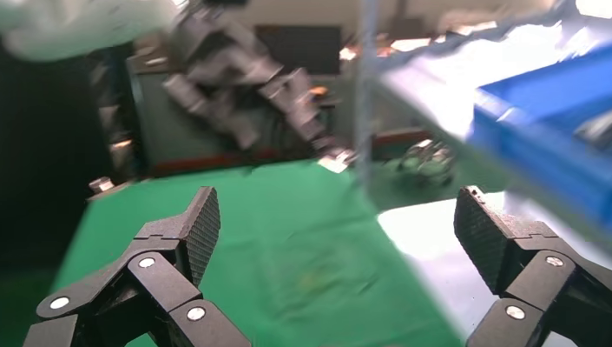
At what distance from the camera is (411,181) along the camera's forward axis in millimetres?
2542

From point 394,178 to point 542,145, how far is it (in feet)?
7.48

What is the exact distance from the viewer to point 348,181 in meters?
0.89

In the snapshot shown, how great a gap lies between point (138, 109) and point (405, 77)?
1903 millimetres

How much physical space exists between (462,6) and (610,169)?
2.92 m

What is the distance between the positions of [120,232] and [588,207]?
2.383ft

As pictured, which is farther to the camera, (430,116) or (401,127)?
(401,127)

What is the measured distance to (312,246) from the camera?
69.4cm

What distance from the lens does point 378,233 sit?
72.5cm

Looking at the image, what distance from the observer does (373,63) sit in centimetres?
68.7

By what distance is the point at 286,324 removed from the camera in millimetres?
549

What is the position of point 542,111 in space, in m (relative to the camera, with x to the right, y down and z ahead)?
(0.297, -0.077, 0.463)

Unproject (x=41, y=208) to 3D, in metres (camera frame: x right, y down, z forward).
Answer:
(-1.201, 0.158, 1.737)

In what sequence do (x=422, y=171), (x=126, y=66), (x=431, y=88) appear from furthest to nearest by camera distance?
(x=422, y=171) → (x=126, y=66) → (x=431, y=88)

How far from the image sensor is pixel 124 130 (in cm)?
218.0

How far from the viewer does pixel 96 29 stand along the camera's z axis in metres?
0.53

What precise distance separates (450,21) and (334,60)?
1169mm

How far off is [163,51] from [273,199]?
7.020 ft

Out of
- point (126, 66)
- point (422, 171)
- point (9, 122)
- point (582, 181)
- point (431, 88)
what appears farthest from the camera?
point (422, 171)

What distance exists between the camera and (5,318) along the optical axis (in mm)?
1647

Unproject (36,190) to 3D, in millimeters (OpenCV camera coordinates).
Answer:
(-1192, 77, 1691)

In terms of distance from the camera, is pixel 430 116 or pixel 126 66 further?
pixel 126 66
